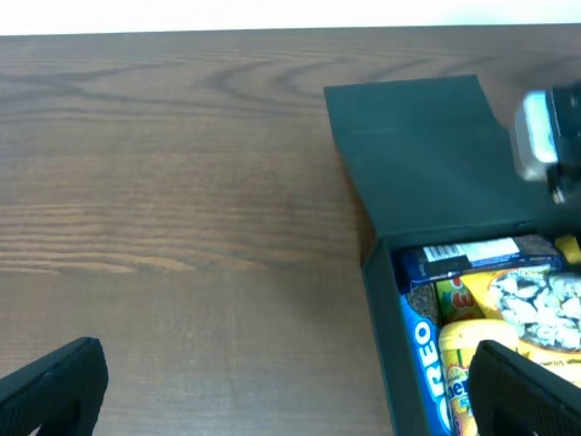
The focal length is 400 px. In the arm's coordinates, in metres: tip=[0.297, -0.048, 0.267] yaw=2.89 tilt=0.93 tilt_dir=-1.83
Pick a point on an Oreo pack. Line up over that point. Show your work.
Oreo pack: at (424, 355)
Where the gripper would land: (277, 405)
Offset right in the image ≈ 0.118 m
Offset up in the image ≈ 0.036 m
Image right, in the arm's axes = (cos(yaw), sin(yaw)) = (cos(2.89), sin(2.89)) = (-0.969, 0.249)
Image up, in the arm's axes = (-sin(yaw), cos(yaw)) = (-0.249, -0.969)
Move = offset right * image right + offset up * image up = 0.118 * (-0.969, 0.249) + 0.036 * (-0.249, -0.969) = (-0.123, -0.006) m
Target = tip + move = (0.297, -0.048) + (-0.123, -0.006) = (0.174, -0.054) m
Length of the move = sqrt((-0.123)^2 + (-0.006)^2) = 0.123 m
Already lined up (within 0.02 m)? 0.123 >= 0.02, so no
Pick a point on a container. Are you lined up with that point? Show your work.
Container: at (379, 306)
Where the gripper would land: (277, 405)
Offset right in the image ≈ 0.090 m
Offset up in the image ≈ 0.081 m
Image right, in the arm's axes = (cos(yaw), sin(yaw)) = (cos(2.89), sin(2.89)) = (-0.969, 0.249)
Image up, in the arm's axes = (-sin(yaw), cos(yaw)) = (-0.249, -0.969)
Move = offset right * image right + offset up * image up = 0.090 * (-0.969, 0.249) + 0.081 * (-0.249, -0.969) = (-0.107, -0.056) m
Target = tip + move = (0.297, -0.048) + (-0.107, -0.056) = (0.190, -0.104) m
Length of the move = sqrt((-0.107)^2 + (-0.056)^2) = 0.121 m
Lined up (within 0.02 m)? 0.121 >= 0.02, so no
